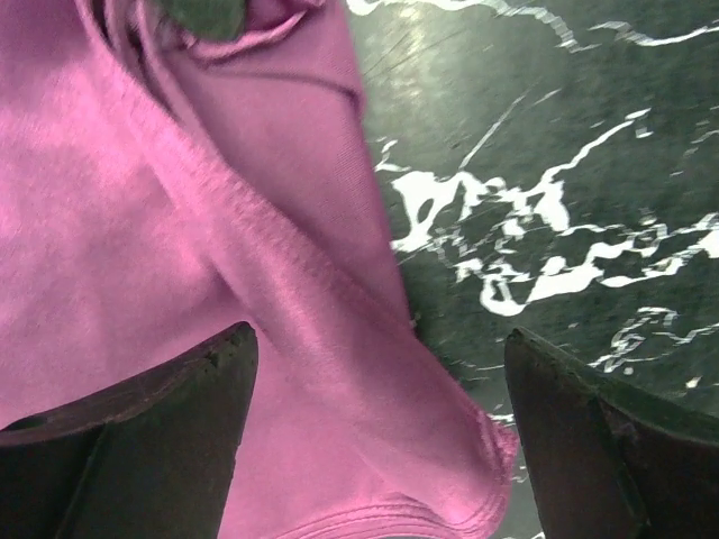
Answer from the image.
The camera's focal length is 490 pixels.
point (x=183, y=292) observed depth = 153 millimeters
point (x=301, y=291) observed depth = 139 millimeters
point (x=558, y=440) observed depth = 101 millimeters
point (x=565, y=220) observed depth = 179 millimeters
